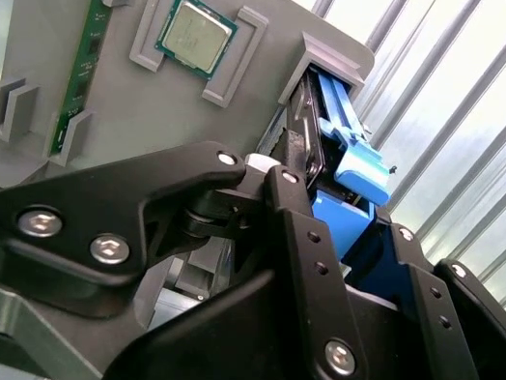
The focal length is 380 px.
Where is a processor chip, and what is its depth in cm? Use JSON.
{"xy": [196, 35], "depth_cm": 22.2}
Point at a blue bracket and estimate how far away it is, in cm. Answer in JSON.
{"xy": [361, 172], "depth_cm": 12.2}
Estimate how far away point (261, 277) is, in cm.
8.1
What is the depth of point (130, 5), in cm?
22.5
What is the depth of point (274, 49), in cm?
23.9
